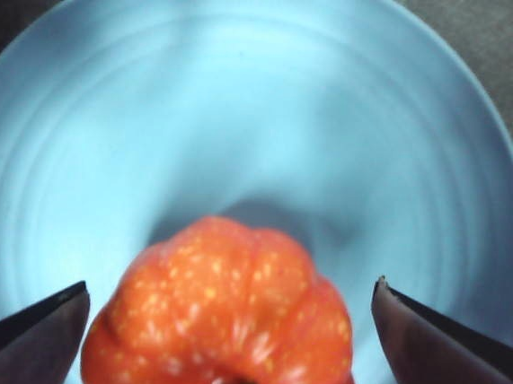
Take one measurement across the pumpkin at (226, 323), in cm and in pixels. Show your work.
Physical size ≈ 7.0 cm
Opposite edges: (93, 323), (349, 323)
Size in the image = 349 - 93 = 256 px
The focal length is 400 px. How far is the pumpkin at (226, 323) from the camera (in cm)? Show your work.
Distance = focal length × physical size / size in the image = 400 × 7.0 / 256 = 10.9 cm
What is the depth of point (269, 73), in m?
0.152
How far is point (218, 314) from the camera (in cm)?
10.2
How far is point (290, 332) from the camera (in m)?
0.101
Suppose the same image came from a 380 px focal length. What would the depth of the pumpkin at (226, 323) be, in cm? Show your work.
Distance = focal length × physical size / size in the image = 380 × 7.0 / 256 = 10.4 cm
